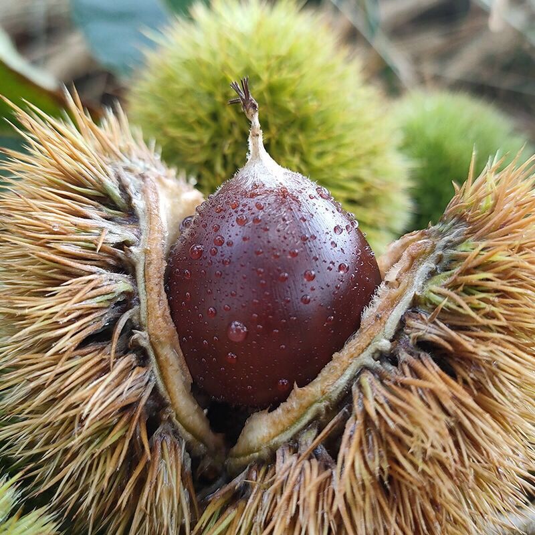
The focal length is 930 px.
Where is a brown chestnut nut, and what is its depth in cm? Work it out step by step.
Position in the image: (267, 281)
Endpoints: (245, 81), (248, 404)
Size in pixels = √((248 - 245)² + (404 - 81)²) = 323 px
Actual size ≈ 4.1 cm
Depth = focal length × actual size / size in pixels = 930 × 4.1 / 323 = 11.8 cm
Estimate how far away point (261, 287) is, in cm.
11.6
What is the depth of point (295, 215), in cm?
11.8
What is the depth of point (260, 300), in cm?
11.6
